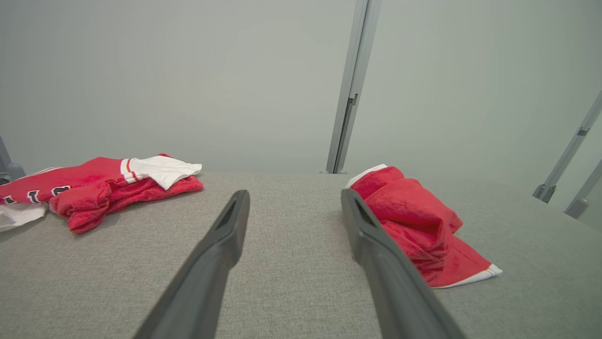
- Range to the point at column 242, row 50 in centimetres? No need to be exact.
- Estimated at 60 cm.
- Range to the point at column 329, row 167 in centimetres? No need to be exact.
- Estimated at 82 cm.
- Range to the point at column 463, row 318 in centimetres? No need to be exact.
- Estimated at 22 cm.
- Range to the point at column 250, row 175 in centimetres? No need to be exact.
- Estimated at 45 cm.
- Range to the point at column 57, row 111 in centimetres? No need to be exact.
- Estimated at 60 cm.
